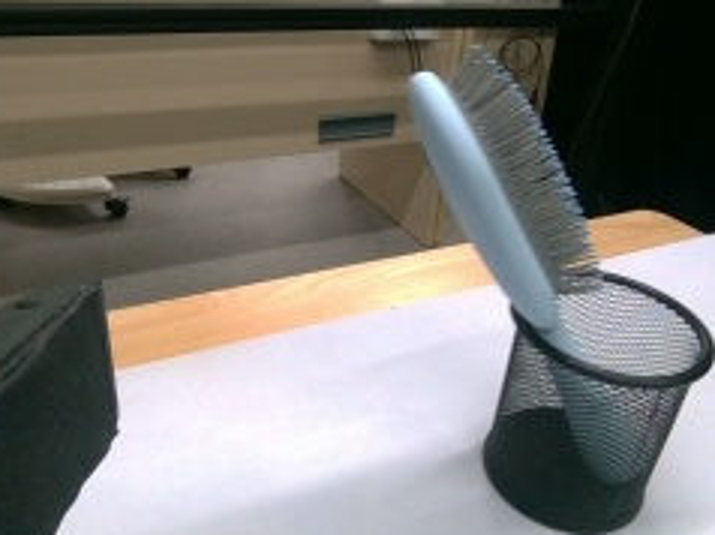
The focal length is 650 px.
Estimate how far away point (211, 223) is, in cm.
192.0
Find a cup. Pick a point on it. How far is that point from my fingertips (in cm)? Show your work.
Where the fingertips would meet: pixel (411, 304), depth ≈ 11.4 cm
Cup: pixel (587, 413), depth ≈ 27.6 cm
Forward = object depth - fingertip depth = 27.6 - 11.4 = 16.2 cm
Right of the fingertips ≈ 8.8 cm
Down from the fingertips ≈ 5.7 cm
Straight-line distance = √(forward² + right² + down²) = √(16.2² + 8.8² + 5.7²) = 19.3 cm
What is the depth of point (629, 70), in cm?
139.9
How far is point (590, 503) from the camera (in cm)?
30.1
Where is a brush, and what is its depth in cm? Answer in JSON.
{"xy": [485, 139], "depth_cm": 22.7}
